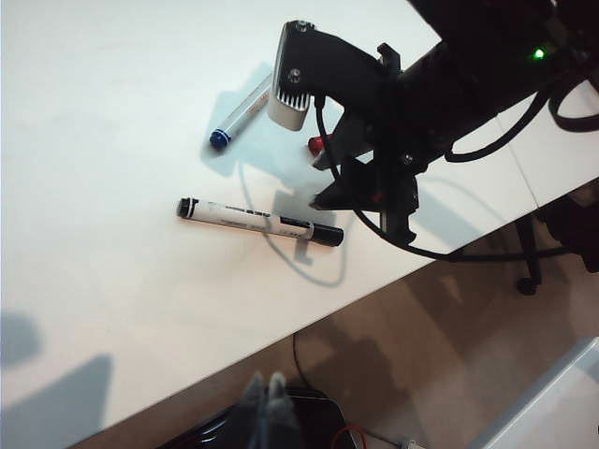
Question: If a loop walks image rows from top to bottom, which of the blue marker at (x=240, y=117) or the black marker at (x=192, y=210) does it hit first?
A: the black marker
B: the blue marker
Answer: B

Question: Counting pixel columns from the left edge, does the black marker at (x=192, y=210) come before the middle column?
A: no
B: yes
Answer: B

